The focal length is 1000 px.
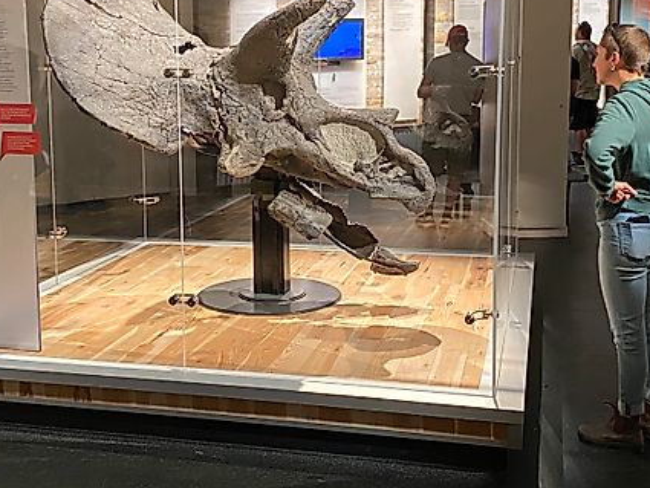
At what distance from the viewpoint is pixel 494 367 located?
3.63 m

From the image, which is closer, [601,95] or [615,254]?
[615,254]

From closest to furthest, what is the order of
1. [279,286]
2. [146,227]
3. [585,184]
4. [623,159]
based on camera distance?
[623,159]
[279,286]
[146,227]
[585,184]

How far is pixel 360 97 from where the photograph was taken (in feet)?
15.4

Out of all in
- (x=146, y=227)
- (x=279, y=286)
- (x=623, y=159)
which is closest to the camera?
(x=623, y=159)

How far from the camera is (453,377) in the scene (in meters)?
3.84

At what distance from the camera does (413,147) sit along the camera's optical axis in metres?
4.64

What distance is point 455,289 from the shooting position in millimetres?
5220

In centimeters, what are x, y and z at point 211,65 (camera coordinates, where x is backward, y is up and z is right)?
(-432, 78, -49)

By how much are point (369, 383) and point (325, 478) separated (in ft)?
1.40

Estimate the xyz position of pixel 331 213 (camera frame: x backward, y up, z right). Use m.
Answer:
(-4.41, 0.14, 0.03)

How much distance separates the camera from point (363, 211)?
4798mm

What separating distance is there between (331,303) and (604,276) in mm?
1594

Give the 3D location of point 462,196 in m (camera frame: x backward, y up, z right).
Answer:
(-4.98, 0.24, 0.68)

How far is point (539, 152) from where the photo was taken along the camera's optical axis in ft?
24.9

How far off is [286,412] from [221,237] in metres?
1.53

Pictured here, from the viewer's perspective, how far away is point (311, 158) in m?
4.18

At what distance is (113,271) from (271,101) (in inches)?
68.9

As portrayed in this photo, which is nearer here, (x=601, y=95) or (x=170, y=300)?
(x=170, y=300)

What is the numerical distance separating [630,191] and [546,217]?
431cm

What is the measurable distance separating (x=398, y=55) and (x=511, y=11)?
80 centimetres

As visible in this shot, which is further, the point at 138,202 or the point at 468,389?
the point at 138,202

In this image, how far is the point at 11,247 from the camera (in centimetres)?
418
